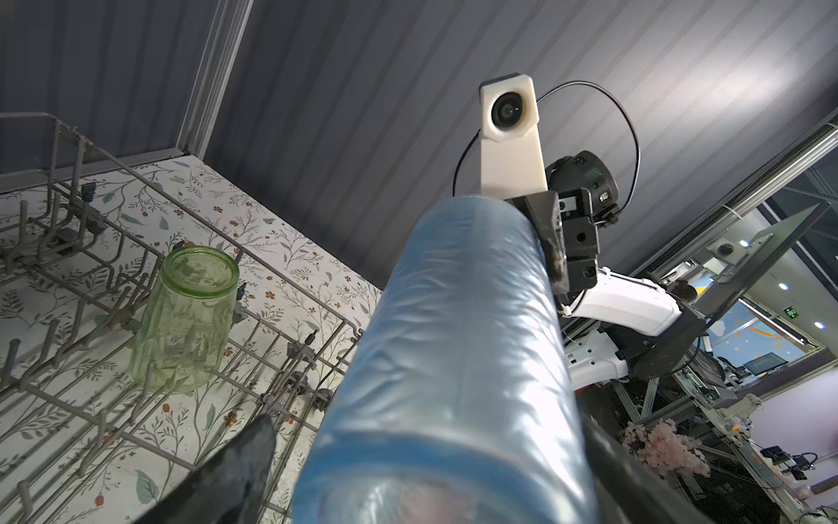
1. The pale green cup — how long is it? Give it in inches.
The longest side of the pale green cup is approximately 6.0 inches.
